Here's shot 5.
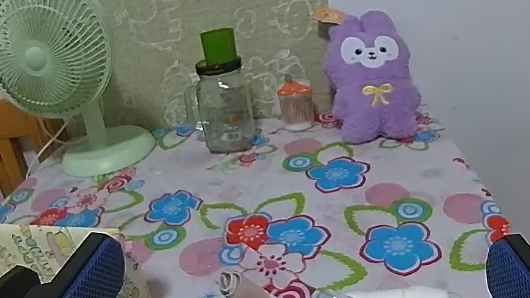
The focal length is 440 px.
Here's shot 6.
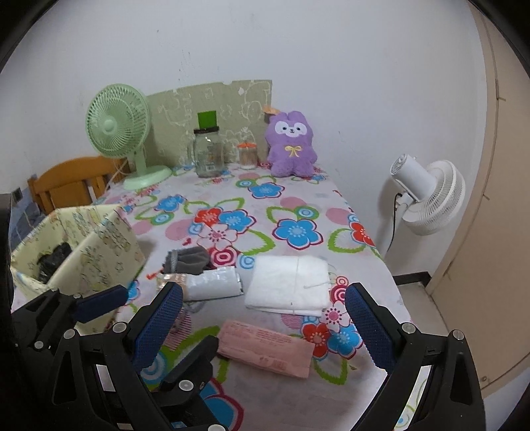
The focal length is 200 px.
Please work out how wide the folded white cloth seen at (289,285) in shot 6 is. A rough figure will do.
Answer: 88 millimetres
